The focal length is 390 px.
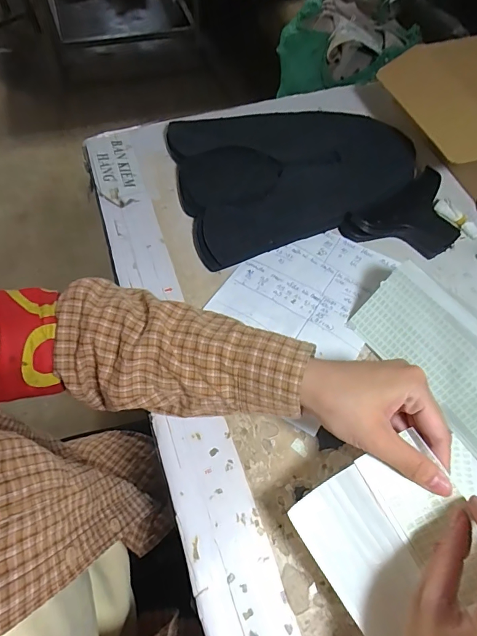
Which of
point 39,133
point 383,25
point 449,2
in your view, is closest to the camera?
point 383,25

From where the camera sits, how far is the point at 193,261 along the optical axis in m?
0.41

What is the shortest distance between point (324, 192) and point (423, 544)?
1.137 ft

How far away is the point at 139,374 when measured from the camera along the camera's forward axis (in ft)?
1.00

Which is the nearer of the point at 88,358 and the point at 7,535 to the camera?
the point at 7,535

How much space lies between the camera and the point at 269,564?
28.7 centimetres

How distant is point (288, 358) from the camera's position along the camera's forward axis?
0.884ft

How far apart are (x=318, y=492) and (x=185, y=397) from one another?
0.12 metres

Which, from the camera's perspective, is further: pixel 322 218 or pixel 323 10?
pixel 323 10

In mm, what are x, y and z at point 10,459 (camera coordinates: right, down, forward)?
(-126, 78, 217)

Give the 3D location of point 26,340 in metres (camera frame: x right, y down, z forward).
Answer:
(-0.159, 0.017, 0.294)

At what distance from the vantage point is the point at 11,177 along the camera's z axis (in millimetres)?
1584

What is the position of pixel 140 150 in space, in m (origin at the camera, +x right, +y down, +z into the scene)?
(-0.120, -0.205, 0.480)

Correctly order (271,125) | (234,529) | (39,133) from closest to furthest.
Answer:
1. (234,529)
2. (271,125)
3. (39,133)

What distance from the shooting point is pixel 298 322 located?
0.38 metres

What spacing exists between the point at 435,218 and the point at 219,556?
386mm

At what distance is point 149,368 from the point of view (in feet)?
1.00

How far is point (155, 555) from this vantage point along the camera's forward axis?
1.583 feet

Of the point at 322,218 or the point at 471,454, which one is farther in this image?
the point at 322,218

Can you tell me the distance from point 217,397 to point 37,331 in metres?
0.15

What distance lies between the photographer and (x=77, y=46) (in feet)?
6.74

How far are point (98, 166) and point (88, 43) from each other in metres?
2.08

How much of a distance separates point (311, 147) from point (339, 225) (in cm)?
11.3
